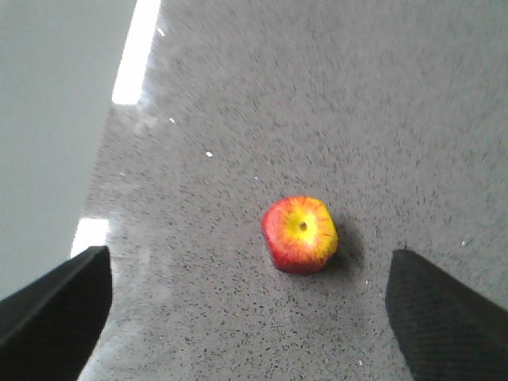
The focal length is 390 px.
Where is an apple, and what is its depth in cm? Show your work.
Position in the image: (297, 224)
Edge pixels: (288, 197), (312, 272)
Span in pixels = √((312 − 288)² + (272 − 197)²) = 79 px
Physical span ≈ 6.8 cm
Depth = focal length × physical span ÷ span in pixels = 390 × 6.8 ÷ 79 = 33.6 cm
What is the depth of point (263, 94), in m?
0.471
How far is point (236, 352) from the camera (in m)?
0.348
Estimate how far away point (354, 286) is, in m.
0.369
